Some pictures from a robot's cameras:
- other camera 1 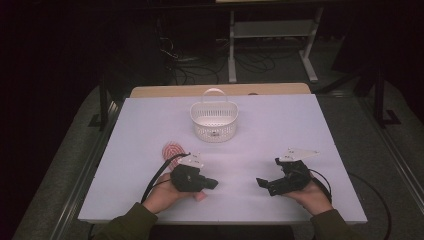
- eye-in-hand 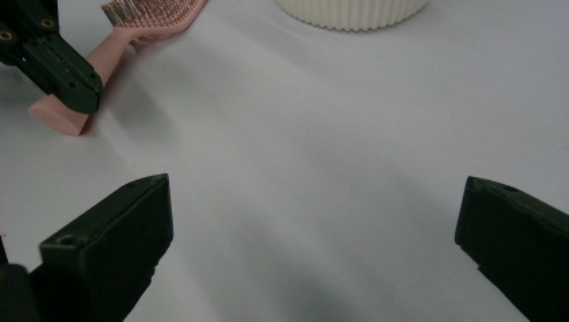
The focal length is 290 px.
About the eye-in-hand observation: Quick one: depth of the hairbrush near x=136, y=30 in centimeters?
25.9 centimeters
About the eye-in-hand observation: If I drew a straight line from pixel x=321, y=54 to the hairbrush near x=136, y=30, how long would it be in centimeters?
16.8 centimeters
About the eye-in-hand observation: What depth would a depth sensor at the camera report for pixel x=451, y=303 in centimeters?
12.1 centimeters
